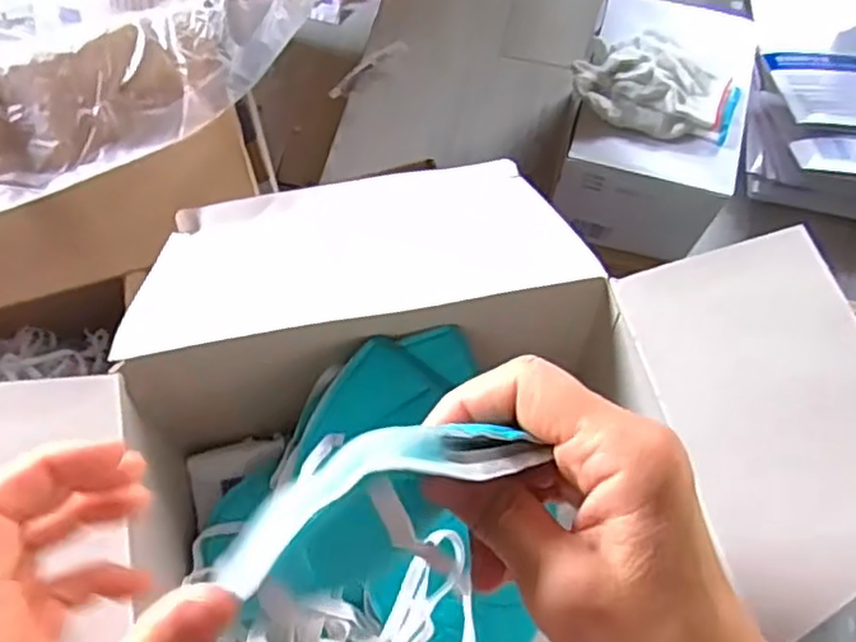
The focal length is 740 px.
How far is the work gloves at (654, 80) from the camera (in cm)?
84.7
